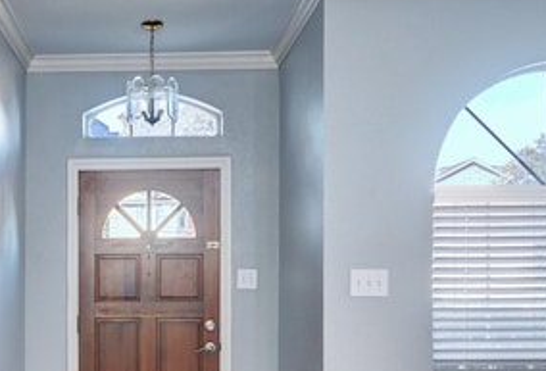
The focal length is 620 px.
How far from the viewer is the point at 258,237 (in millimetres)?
3842

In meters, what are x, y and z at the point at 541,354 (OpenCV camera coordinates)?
(1.16, 0.76, 2.92)

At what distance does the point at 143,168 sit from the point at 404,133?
1615 mm

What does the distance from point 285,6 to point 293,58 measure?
15.2 inches

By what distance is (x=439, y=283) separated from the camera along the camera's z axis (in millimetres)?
2902

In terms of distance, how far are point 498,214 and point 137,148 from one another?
203 centimetres

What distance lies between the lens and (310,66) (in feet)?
10.5

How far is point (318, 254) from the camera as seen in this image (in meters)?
2.90

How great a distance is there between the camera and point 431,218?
2896mm

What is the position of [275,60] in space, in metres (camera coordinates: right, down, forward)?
(-0.01, -0.74, 3.92)

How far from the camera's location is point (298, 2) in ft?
10.4

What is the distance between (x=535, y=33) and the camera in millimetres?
3080

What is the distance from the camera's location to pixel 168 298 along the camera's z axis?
3.72 metres

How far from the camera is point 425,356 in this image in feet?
9.26

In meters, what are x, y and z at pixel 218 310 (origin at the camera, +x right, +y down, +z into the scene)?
(-0.34, 0.77, 3.75)

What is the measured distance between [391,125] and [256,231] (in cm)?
123

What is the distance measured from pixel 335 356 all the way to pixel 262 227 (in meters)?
1.24

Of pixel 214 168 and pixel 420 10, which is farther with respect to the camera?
pixel 214 168

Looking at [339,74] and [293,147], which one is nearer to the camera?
[339,74]

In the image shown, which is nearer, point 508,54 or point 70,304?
point 508,54

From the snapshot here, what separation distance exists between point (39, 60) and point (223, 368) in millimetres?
2185
